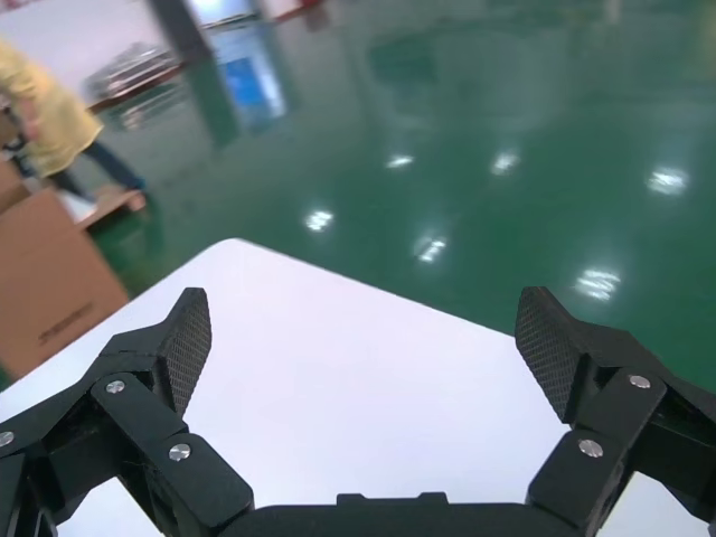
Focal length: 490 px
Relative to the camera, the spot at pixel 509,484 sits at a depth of 43.8cm.
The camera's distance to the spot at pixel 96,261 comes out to 152.4cm.
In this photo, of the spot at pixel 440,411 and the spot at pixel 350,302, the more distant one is the spot at pixel 350,302.
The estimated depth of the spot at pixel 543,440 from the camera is 46.1cm.
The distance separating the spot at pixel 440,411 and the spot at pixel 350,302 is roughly 23.1cm.
